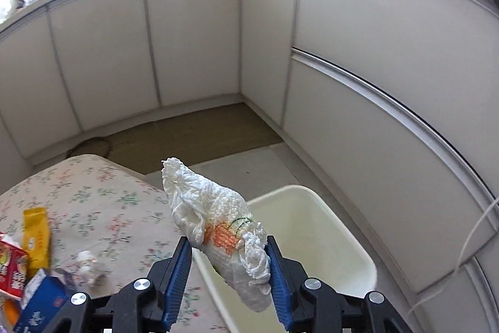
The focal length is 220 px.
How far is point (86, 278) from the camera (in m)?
0.23
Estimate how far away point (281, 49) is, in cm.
61.2
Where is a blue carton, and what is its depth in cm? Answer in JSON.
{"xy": [50, 288], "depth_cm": 17.3}
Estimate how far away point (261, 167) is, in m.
0.78
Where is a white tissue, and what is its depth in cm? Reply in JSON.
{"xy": [212, 214], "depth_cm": 11.3}
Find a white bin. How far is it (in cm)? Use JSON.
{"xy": [310, 235], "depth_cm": 38.3}
